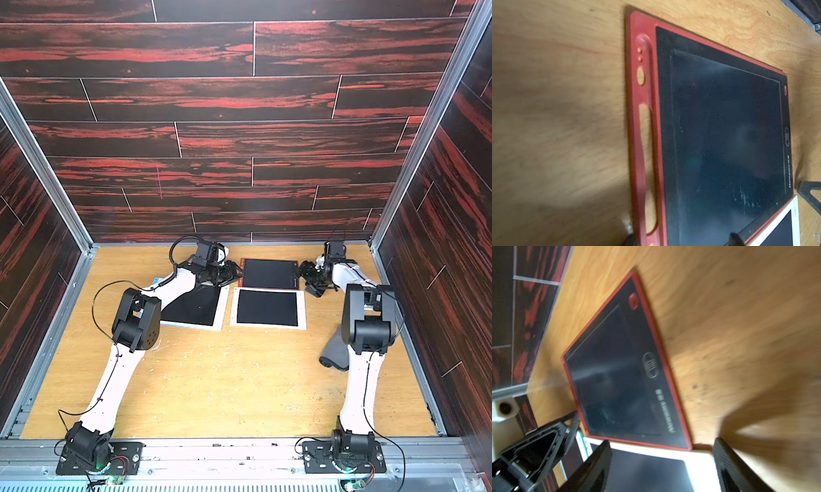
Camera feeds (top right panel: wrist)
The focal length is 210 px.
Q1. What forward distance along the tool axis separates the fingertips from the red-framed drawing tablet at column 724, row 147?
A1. approx. 2.5 inches

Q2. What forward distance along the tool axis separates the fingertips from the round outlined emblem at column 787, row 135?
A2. approx. 6.2 inches

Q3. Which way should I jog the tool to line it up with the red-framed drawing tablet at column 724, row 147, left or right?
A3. right

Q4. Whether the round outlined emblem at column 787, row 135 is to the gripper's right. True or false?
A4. true

